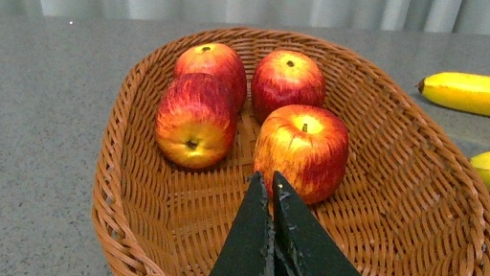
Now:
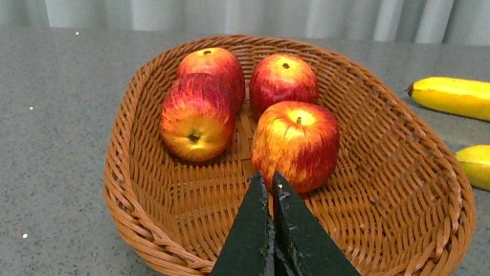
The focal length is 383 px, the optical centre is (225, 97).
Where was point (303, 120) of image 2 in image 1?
[310, 127]
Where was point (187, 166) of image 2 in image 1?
[184, 173]
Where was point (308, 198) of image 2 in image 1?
[314, 210]
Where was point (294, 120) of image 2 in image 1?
[299, 127]
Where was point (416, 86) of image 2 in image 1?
[428, 82]
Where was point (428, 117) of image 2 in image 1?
[439, 115]
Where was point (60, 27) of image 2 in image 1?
[54, 16]
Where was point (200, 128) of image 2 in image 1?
[198, 135]
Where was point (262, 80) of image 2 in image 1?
[265, 79]
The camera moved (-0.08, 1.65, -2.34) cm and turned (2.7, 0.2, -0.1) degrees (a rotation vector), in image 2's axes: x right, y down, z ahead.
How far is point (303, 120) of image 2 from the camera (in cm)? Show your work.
In image 1: (310, 127)
Lens distortion: small
With the camera's turn undone = (310, 127) rotated by (-2.7, -0.2, 0.1) degrees = (309, 145)
Shift in y = 145 - 120 = 25 px
Pixels from centre = 145 - 97 = 48 px
Depth = (focal length * move down - pixels from centre * move ahead) / shift = (383 * 1.65 - 48 * (-2.34)) / 25 = (631.95 - (-112.32)) / 25 = 744.27 / 25 = 29.8 cm
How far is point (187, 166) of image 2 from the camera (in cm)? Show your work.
In image 1: (184, 173)
Lens distortion: small
With the camera's turn undone = (184, 173) rotated by (-2.7, -0.2, 0.1) degrees = (182, 192)
Shift in y = 192 - 166 = 26 px
Pixels from centre = 192 - 97 = 95 px
Depth = (focal length * move down - pixels from centre * move ahead) / shift = (383 * 1.65 - 95 * (-2.34)) / 26 = (631.95 - (-222.3)) / 26 = 854.25 / 26 = 32.9 cm
